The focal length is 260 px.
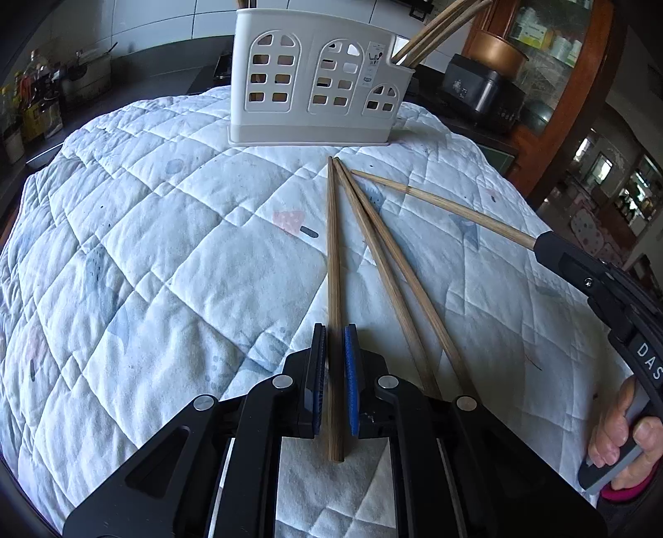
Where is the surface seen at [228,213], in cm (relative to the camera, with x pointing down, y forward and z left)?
(-3.8, 16.6, 7.4)

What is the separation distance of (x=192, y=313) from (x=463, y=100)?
1008 mm

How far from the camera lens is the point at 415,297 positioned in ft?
0.512

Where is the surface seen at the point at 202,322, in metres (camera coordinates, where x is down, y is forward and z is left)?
(0.028, 0.117, 0.068)

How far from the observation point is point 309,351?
0.339ft

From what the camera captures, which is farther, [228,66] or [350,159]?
[228,66]

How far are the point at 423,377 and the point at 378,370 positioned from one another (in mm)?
47

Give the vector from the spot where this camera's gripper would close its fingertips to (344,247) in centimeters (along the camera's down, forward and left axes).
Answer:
(-4.8, 3.9, -0.7)

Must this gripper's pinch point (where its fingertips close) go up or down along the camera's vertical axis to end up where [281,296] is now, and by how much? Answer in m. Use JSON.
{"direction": "up", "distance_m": 0.019}

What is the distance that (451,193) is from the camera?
25.5 cm

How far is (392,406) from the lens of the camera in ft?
0.244

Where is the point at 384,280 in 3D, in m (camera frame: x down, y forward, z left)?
(0.008, 0.157, -0.031)

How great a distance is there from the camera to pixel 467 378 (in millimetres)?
126

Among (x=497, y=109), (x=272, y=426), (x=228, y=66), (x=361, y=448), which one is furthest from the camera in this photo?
(x=497, y=109)

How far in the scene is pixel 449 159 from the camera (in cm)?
32.1

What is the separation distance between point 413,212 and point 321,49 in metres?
0.175

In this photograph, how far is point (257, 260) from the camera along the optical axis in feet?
0.486

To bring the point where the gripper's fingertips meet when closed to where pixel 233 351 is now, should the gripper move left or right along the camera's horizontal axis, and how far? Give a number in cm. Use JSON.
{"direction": "left", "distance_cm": 4.9}

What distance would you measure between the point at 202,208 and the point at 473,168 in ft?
1.188

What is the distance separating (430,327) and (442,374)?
3.0 centimetres

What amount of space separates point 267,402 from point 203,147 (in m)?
0.245

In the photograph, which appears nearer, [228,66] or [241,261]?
[241,261]

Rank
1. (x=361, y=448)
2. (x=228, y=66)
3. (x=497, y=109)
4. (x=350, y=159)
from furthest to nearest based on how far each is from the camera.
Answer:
1. (x=497, y=109)
2. (x=228, y=66)
3. (x=350, y=159)
4. (x=361, y=448)

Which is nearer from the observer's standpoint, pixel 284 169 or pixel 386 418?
pixel 386 418

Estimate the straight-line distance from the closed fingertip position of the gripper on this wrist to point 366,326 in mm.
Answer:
19

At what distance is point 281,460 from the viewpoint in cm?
8.5

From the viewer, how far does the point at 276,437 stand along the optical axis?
2.41 inches
